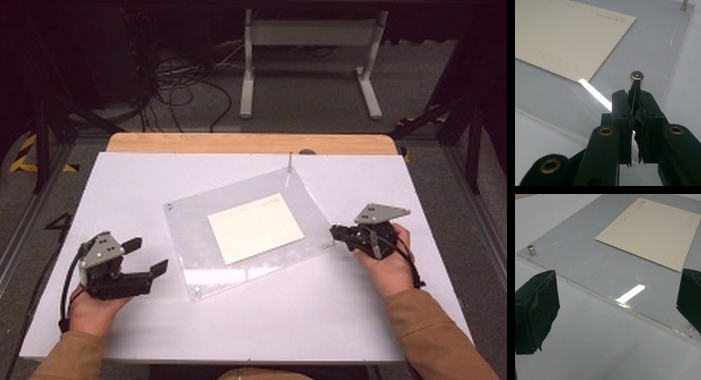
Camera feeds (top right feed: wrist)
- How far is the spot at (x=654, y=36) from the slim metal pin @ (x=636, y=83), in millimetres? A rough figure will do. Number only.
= 145
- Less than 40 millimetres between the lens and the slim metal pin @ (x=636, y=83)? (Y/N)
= N.
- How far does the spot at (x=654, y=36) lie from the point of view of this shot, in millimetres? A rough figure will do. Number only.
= 207
